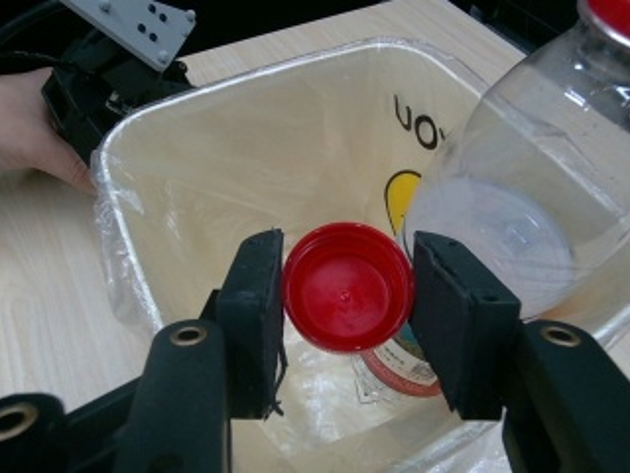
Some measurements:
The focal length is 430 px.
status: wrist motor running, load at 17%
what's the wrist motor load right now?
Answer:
17%
I'm trying to tell which is farther from the camera, the red-capped bottle at pixel (532, 170) or the bin at pixel (128, 186).
Answer:
The bin
What's the camera depth reading for the point at (209, 198)?
Answer:
About 21.9 cm
What depth would a depth sensor at the camera report for the point at (115, 178)?
Answer:
About 15.1 cm
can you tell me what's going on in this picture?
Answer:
a black gripper is holding a red plastic cap over a lined bin, with a clear container on the right and someone's hand at the left edge.
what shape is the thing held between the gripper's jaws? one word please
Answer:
round
